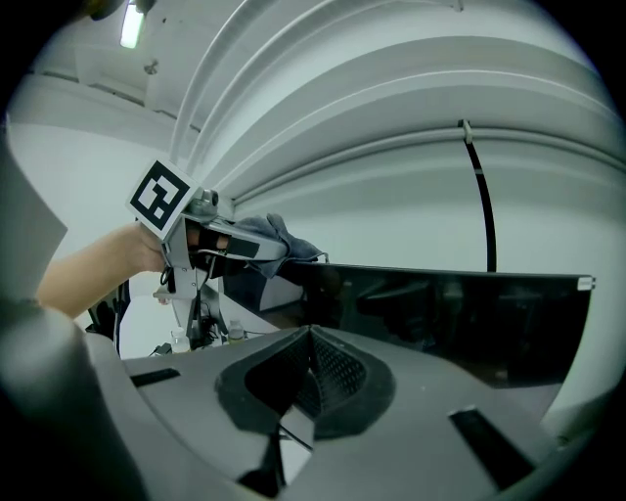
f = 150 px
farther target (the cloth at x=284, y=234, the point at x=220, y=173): point at x=220, y=173
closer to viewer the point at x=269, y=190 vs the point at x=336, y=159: point at x=336, y=159
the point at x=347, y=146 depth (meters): 0.614
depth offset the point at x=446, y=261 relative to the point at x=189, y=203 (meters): 0.266
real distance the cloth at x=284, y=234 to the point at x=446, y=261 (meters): 0.502
